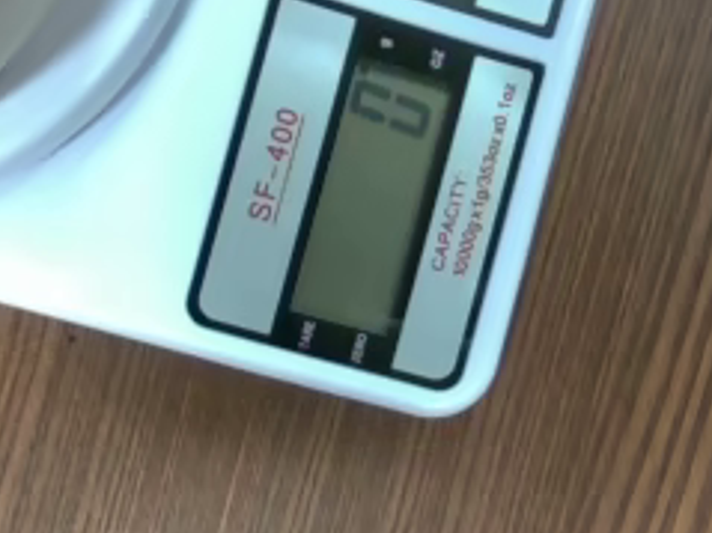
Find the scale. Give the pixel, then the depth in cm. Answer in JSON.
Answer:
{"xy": [385, 183], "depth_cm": 19.2}

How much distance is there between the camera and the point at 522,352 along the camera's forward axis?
0.21 m

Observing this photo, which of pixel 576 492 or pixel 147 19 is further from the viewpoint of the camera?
pixel 576 492

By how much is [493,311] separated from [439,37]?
0.06 m

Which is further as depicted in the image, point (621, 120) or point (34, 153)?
point (621, 120)

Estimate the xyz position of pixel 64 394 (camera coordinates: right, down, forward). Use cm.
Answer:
(-6.3, 2.8, 20.7)

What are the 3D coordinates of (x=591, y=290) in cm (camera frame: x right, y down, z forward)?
(5.0, 0.5, 20.8)

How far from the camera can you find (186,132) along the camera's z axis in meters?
0.19

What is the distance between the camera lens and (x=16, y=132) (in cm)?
17.8

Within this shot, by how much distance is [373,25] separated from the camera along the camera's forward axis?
0.19 m

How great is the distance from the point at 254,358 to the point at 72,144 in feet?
0.18

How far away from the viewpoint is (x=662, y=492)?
0.20 metres

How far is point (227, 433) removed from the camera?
0.674ft

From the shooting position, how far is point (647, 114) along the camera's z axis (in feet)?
0.69

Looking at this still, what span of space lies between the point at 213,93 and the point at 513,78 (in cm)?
5.9

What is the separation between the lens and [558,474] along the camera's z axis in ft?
0.67

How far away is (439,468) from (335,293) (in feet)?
0.15
